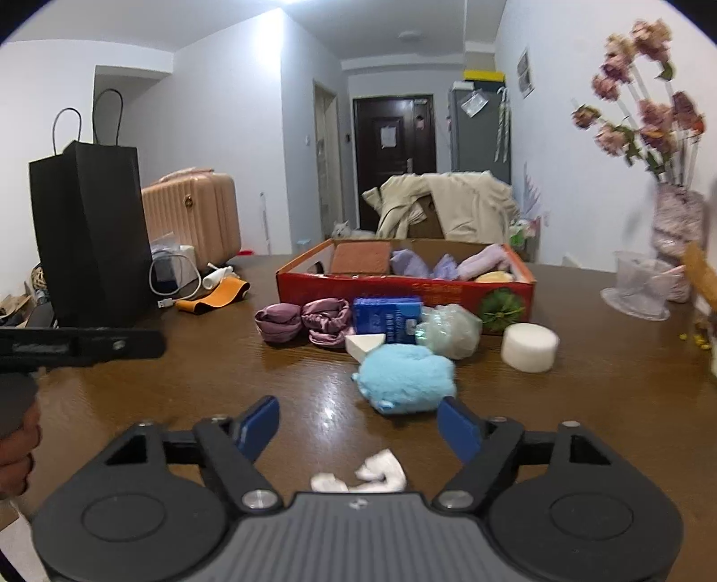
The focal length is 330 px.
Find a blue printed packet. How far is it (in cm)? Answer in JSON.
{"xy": [388, 319], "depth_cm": 36.4}
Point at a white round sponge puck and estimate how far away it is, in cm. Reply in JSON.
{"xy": [529, 347], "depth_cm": 30.8}
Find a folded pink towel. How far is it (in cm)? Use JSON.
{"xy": [486, 262], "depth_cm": 49.0}
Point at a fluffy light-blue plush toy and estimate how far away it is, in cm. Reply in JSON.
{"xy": [406, 378], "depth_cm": 27.0}
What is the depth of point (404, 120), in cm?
410.2
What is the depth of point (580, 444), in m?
0.07
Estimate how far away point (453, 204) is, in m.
1.15
